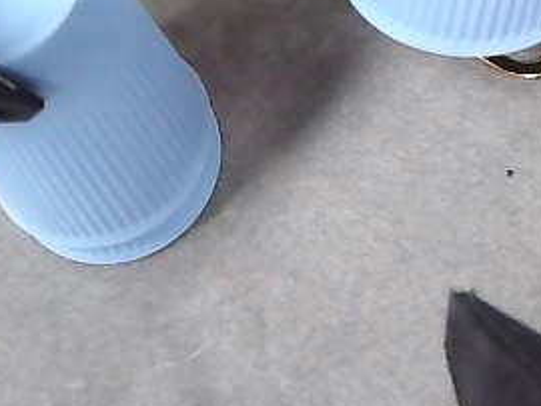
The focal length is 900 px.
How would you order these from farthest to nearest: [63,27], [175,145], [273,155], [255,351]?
[273,155] > [255,351] > [175,145] > [63,27]

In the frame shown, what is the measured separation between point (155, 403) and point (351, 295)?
0.08m

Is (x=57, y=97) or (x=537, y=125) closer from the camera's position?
(x=57, y=97)

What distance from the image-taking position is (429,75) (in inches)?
13.25

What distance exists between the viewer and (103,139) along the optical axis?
25.1cm

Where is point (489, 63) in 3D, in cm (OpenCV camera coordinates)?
(7.8, -5.1, 33.3)

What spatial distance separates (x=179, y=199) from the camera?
30.4 cm

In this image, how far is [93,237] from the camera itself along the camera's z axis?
295 mm

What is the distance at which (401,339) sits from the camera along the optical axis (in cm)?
30.9

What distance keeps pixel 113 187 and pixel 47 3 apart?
0.248 ft

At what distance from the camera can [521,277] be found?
31.2 cm

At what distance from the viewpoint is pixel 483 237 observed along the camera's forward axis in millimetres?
317

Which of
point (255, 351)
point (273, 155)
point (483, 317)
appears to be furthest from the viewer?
point (273, 155)

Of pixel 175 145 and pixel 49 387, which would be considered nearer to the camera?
pixel 175 145

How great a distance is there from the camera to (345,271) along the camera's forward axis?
318mm

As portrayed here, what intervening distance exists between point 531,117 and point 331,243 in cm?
8.2

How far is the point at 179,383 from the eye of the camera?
0.31 metres

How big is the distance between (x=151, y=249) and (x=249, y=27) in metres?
0.10

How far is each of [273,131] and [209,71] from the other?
0.119 feet

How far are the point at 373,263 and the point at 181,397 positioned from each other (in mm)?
79

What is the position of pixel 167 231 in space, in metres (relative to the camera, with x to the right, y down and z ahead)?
(-0.035, 0.010, 0.312)

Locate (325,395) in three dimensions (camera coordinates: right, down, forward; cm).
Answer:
(1.7, 6.2, 30.7)

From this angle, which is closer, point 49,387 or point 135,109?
point 135,109
